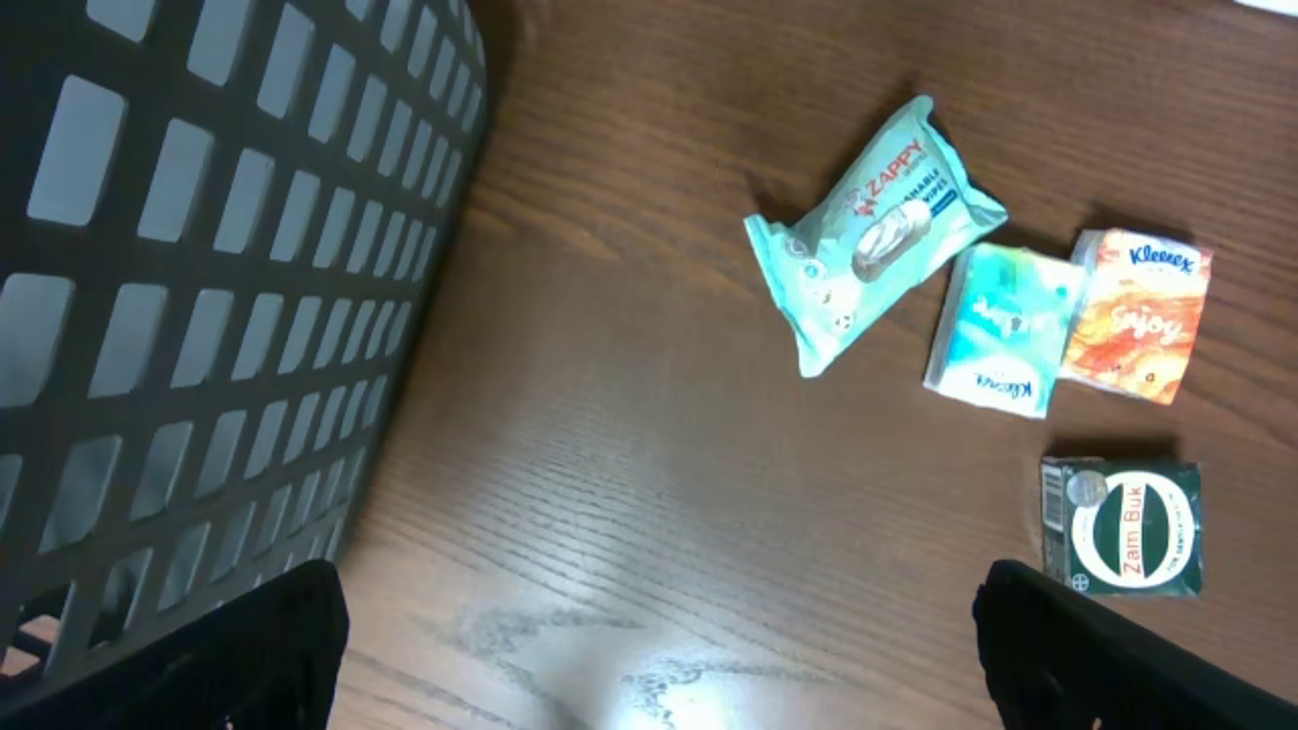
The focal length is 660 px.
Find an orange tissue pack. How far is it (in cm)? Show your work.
Position in the image: (1142, 307)
Edge pixels: (1111, 391), (1150, 235)
Apparent span = √((1150 − 1111)² + (391 − 235)²) = 161 px
Actual span ≈ 7.2 cm
Distance from the camera = focal length × actual span ÷ apparent span = 660 × 7.2 ÷ 161 = 29.5 cm
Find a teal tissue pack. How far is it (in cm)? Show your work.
Position in the image: (1017, 286)
Edge pixels: (982, 406), (1026, 250)
Apparent span = √((1026 − 982)² + (406 − 250)²) = 162 px
Actual span ≈ 7.5 cm
Distance from the camera = focal length × actual span ÷ apparent span = 660 × 7.5 ÷ 162 = 30.6 cm
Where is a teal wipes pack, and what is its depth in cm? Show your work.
Position in the image: (903, 213)
Edge pixels: (775, 301), (963, 167)
Apparent span = √((963 − 775)² + (301 − 167)²) = 231 px
Actual span ≈ 10.4 cm
Distance from the camera = focal length × actual span ÷ apparent span = 660 × 10.4 ÷ 231 = 29.7 cm
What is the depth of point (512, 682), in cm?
35.8
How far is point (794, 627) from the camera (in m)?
0.345
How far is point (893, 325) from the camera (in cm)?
33.5
